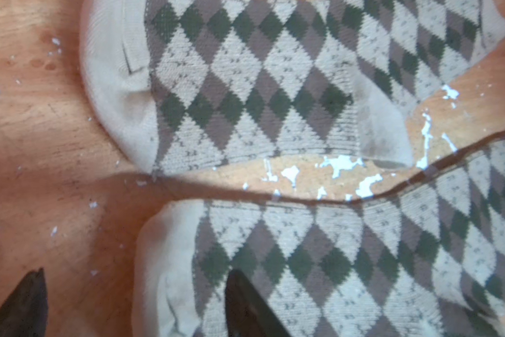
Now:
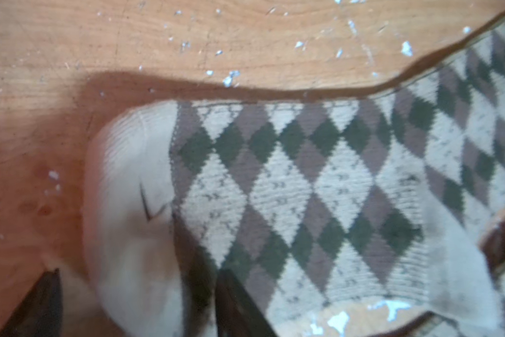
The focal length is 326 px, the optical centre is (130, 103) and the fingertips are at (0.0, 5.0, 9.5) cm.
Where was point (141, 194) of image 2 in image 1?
[123, 53]
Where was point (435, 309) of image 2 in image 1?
[365, 155]
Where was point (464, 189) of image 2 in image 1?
[391, 77]
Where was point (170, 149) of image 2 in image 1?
[144, 19]
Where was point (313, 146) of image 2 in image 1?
[261, 33]
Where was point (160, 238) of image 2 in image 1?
[139, 86]
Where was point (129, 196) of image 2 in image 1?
[114, 50]
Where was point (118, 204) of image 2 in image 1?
[106, 53]
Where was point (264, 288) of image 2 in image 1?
[223, 129]
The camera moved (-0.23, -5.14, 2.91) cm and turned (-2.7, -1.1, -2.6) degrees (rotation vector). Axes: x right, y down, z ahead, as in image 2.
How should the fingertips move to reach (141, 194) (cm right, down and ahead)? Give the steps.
Match in image 1: (123, 53)
Lens distortion: small
With the camera's turn undone = (123, 53) rotated by (2.7, 1.1, 2.6) degrees = (132, 37)
Shift in y = 37 - 194 = -157 px
Pixels from centre = 37 - 103 = -66 px
Depth = (focal length × move down - pixels from centre × move ahead) / shift = (326 × (-5.14) - (-66) × 2.91) / (-157) = (-1675.64 - (-192.06)) / (-157) = -1483.58 / (-157) = 9.4 cm
Right of the camera = (x - centre x) × depth / focal length = (141 - 130) × 9.4 / 326 = 0.3 cm
Down from the camera = (y - centre y) × depth / focal length = (194 - 103) × 9.4 / 326 = 2.6 cm
From the fingertips = (right, down, depth) - fingertips = (0.3, 2.6, 9.4) - (0.0, 5.0, 9.5) = (0.3, -2.4, -0.1) cm
Would closing now pinch that exact spot? no
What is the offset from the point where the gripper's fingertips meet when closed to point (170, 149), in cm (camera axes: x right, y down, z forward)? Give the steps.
Match in image 1: (144, 19)
Lens distortion: small
With the camera's turn undone = (144, 19) rotated by (2.7, 1.1, 2.6) degrees = (155, 3)
Shift in y = 3 - 149 = -146 px
Pixels from centre = 3 - 103 = -100 px
Depth = (focal length × move down - pixels from centre × move ahead) / shift = (326 × (-5.14) - (-100) × 2.91) / (-146) = (-1675.64 - (-291)) / (-146) = -1384.64 / (-146) = 9.5 cm
Right of the camera = (x - centre x) × depth / focal length = (170 - 130) × 9.5 / 326 = 1.2 cm
Down from the camera = (y - centre y) × depth / focal length = (149 - 103) × 9.5 / 326 = 1.3 cm
From the fingertips = (right, down, depth) - fingertips = (1.2, 1.3, 9.5) - (0.0, 5.0, 9.5) = (1.2, -3.7, 0.0) cm
Would closing now pinch that exact spot? no
